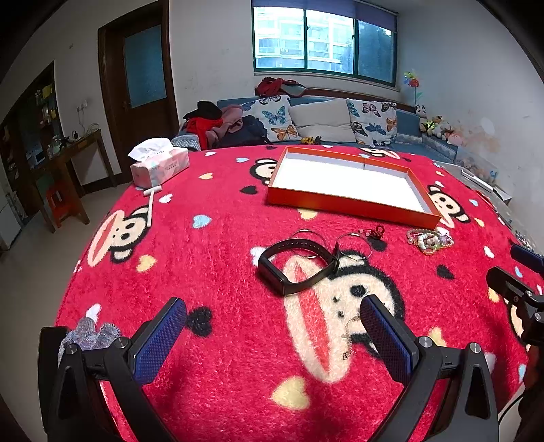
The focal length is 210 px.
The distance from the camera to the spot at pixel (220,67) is 146.2cm.
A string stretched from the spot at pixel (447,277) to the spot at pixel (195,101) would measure 223.4cm.
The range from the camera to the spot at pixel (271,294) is 21.3cm.
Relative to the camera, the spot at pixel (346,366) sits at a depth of 15.1cm.
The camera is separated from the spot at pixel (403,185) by 39.4cm.
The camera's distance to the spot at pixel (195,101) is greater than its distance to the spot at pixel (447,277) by 143.0cm.
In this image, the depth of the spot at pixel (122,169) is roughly 195.4cm.
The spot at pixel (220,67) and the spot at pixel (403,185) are 200.2cm apart.
